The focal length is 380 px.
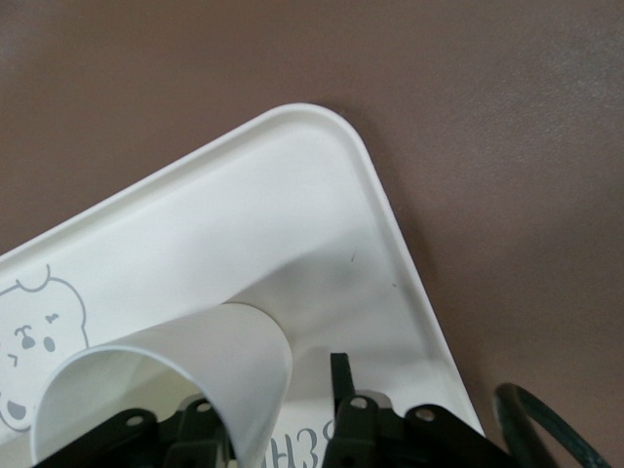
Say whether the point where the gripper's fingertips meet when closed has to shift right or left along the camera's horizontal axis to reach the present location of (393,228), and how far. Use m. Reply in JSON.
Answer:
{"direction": "right", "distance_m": 0.046}

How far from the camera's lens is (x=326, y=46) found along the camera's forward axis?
17.3 cm

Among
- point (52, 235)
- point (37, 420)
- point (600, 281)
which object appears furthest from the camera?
point (52, 235)

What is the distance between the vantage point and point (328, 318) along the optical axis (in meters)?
0.18

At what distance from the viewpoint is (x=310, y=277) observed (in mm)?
183

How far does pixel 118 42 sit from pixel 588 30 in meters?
0.22

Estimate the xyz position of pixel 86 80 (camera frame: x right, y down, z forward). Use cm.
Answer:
(-12.5, -8.5, 20.5)

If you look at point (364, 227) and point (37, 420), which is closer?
point (37, 420)

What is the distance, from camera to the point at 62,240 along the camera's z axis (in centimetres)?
21.4

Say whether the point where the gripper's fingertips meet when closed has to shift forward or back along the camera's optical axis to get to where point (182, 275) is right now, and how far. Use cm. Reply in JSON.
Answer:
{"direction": "forward", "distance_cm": 3.7}

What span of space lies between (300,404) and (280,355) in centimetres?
3.8

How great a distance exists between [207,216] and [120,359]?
0.08 m

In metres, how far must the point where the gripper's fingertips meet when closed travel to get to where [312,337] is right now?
0.03

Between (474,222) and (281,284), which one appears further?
(281,284)

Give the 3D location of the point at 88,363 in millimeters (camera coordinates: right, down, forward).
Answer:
(-79, 45, 130)

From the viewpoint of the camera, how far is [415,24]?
0.16 meters

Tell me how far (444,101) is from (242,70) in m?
0.10

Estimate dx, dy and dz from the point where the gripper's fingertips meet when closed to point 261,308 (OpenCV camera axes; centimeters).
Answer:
(-1.6, -2.3, 2.8)

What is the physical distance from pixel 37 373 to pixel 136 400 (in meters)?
0.13

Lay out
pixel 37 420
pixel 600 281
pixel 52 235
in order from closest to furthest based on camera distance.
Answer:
pixel 37 420 < pixel 600 281 < pixel 52 235

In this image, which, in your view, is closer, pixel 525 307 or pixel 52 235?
pixel 525 307

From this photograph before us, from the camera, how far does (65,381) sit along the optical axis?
128 mm

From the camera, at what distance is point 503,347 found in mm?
168

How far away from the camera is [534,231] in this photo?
160mm

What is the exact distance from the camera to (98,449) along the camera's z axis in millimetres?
96

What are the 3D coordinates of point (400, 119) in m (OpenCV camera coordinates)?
(0.039, -0.052, 0.169)

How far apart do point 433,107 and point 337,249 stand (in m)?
0.08
